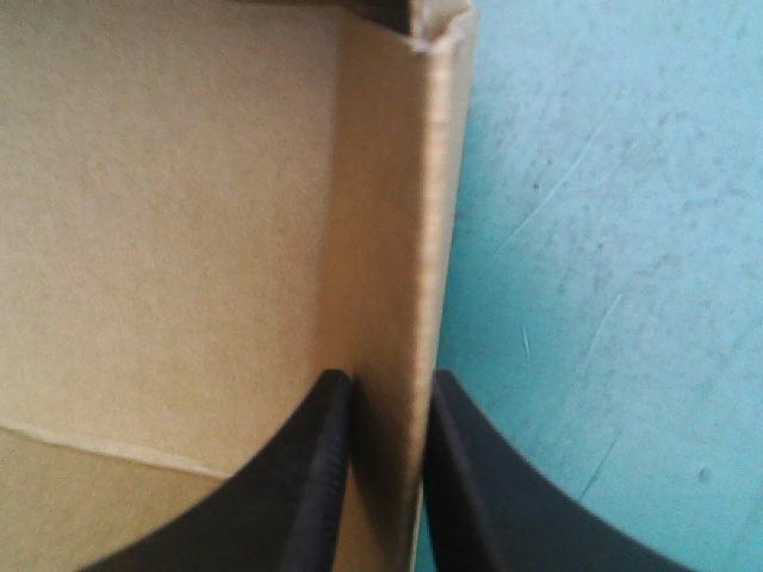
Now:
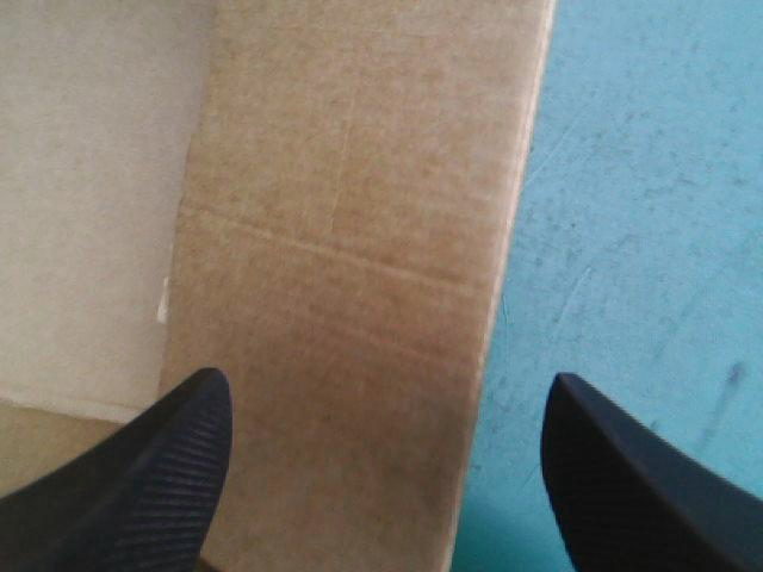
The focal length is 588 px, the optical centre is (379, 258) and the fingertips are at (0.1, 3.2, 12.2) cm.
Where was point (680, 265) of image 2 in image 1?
[729, 288]
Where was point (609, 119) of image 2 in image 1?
[639, 124]
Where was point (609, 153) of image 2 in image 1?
[640, 162]
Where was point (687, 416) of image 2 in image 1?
[744, 464]
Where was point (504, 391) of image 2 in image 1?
[528, 432]
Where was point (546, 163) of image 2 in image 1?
[567, 178]
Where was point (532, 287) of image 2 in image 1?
[555, 317]
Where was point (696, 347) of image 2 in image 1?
[753, 384]
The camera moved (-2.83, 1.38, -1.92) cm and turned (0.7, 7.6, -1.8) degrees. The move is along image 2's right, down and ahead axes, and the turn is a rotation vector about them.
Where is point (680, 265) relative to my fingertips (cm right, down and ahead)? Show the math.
Same point in image 1: (729, 288)
Lens distortion: small
With the camera's turn undone = (729, 288) rotated by (-0.7, -7.6, 1.8) degrees = (630, 302)
Shift in x = 630 - 680 = -50 px
Pixels from centre = 630 - 379 = 251 px
Depth = (focal length * move right - pixels from centre * move ahead) / shift = (588 * (-2.83) - 251 * (-1.92)) / (-50) = (-1664.04 - (-481.92)) / (-50) = -1182.12 / (-50) = 23.6 cm
Right of the camera ~ 11.9 cm
Down from the camera ~ 0.3 cm
From the fingertips = (right, down, depth) - fingertips = (11.9, 0.3, 23.6) - (0.1, 3.2, 12.2) = (11.8, -2.9, 11.4) cm
Would closing now pinch that exact spot? no
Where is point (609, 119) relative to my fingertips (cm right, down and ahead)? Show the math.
Same point in image 1: (639, 124)
Lens distortion: small
With the camera's turn undone = (639, 124) rotated by (-0.7, -7.6, 1.8) degrees = (554, 144)
Shift in x = 554 - 609 = -55 px
Pixels from centre = 554 - 379 = 175 px
Depth = (focal length * move right - pixels from centre * move ahead) / shift = (588 * (-2.83) - 175 * (-1.92)) / (-55) = (-1664.04 - (-336)) / (-55) = -1328.04 / (-55) = 24.1 cm
Right of the camera = (x - centre x) * depth / focal length = (609 - 379) * 24.1 / 588 = 9.4 cm
Down from the camera = (y - centre y) * depth / focal length = (119 - 258) * 24.1 / 588 = -5.7 cm
From the fingertips = (right, down, depth) - fingertips = (9.4, -5.7, 24.1) - (0.1, 3.2, 12.2) = (9.3, -8.9, 11.9) cm
Would closing now pinch that exact spot? no
